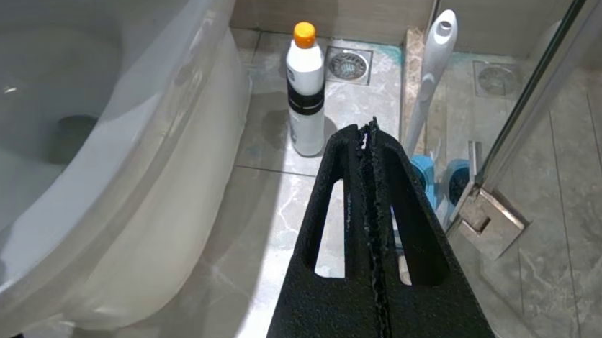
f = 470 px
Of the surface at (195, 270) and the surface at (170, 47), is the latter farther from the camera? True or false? false
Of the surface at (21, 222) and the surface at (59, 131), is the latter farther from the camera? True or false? true
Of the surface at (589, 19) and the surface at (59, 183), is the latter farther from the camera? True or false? true
